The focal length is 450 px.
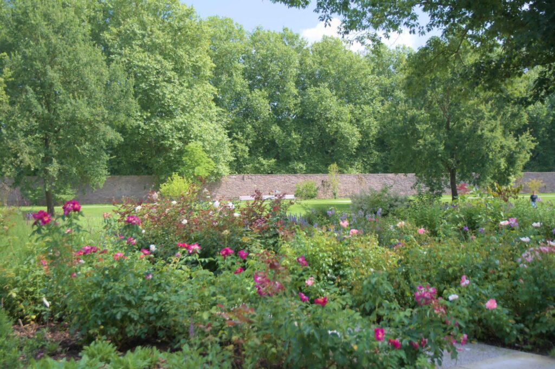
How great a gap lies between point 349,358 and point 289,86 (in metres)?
34.7

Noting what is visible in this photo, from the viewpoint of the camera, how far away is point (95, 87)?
20.0 meters

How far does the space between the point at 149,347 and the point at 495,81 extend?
8.98m

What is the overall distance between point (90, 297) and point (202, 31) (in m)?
27.8

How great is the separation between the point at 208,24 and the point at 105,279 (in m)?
31.2

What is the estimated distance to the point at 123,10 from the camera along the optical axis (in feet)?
91.4

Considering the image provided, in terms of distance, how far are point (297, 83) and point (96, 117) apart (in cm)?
2262

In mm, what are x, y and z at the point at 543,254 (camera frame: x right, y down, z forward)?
(2353, 622, 3949)

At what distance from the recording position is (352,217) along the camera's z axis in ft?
27.1

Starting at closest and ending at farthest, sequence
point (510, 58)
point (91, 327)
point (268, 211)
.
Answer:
1. point (91, 327)
2. point (268, 211)
3. point (510, 58)

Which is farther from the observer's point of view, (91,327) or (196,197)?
(196,197)

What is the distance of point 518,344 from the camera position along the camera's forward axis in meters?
3.62

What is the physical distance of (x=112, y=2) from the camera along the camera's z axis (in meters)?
28.1

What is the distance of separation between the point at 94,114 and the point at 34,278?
55.5 ft

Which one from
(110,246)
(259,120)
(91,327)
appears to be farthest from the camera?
(259,120)

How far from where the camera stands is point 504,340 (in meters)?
3.58

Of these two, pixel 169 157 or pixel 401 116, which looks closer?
pixel 401 116

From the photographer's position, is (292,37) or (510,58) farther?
(292,37)

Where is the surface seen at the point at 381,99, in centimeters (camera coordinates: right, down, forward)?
(958, -785, 4125)

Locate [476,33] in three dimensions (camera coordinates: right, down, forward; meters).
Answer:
(4.57, -3.47, 10.27)

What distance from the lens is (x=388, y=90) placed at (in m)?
41.8

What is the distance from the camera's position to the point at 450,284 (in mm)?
4316

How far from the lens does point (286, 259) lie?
395 centimetres
